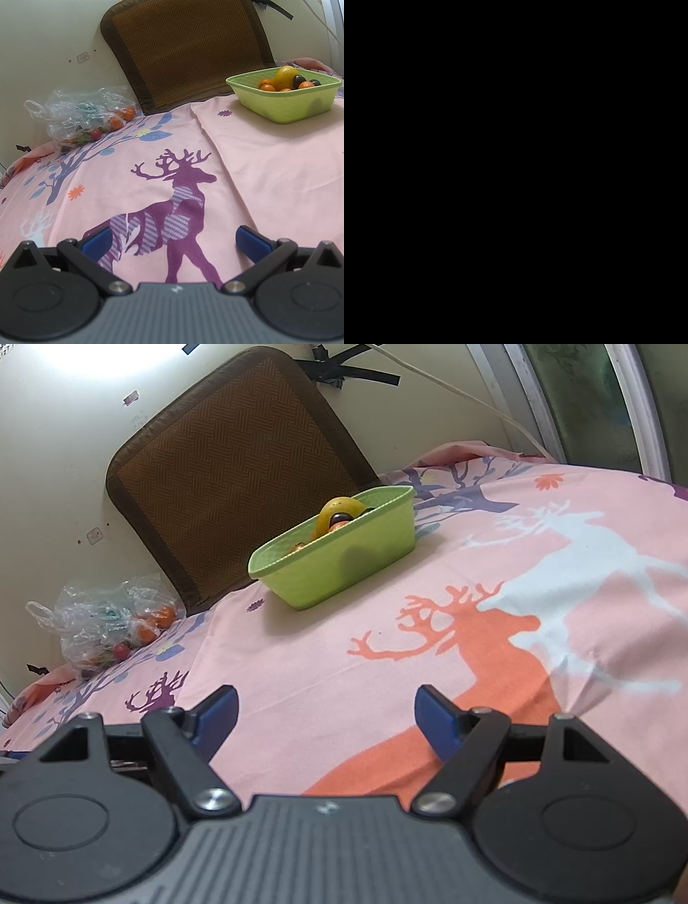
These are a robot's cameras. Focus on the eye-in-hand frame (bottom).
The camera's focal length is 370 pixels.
distance from the point at (x=534, y=683) to the light green basket at (x=359, y=562) - 8.1 inches
the light green basket at (x=359, y=562) depth from viewpoint - 12.9 inches
direct distance the point at (x=65, y=592)–the point at (x=194, y=441) - 14.9 inches
